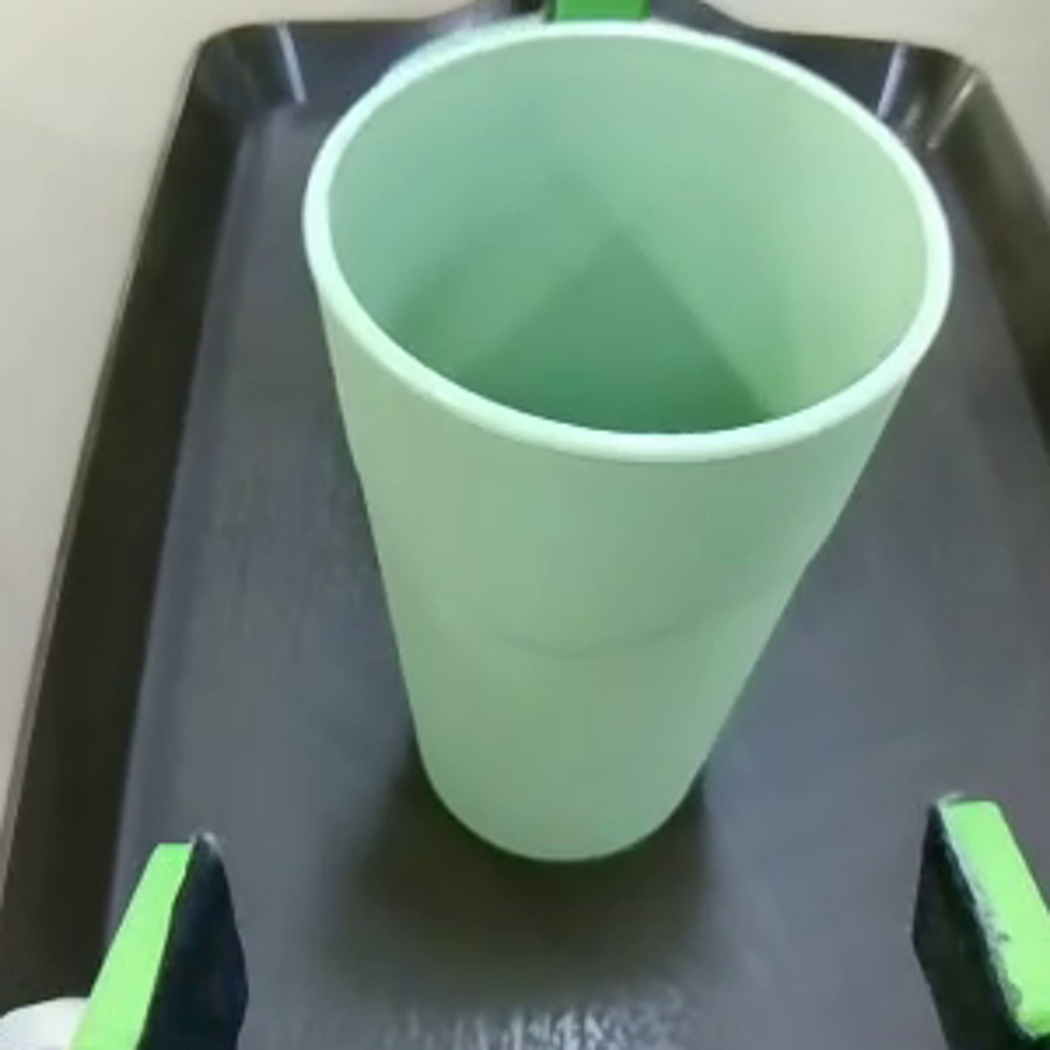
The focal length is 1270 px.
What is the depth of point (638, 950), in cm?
26.1
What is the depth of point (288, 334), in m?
0.375
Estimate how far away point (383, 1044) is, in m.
0.247
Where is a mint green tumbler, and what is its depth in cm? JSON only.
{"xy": [635, 267], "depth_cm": 22.3}
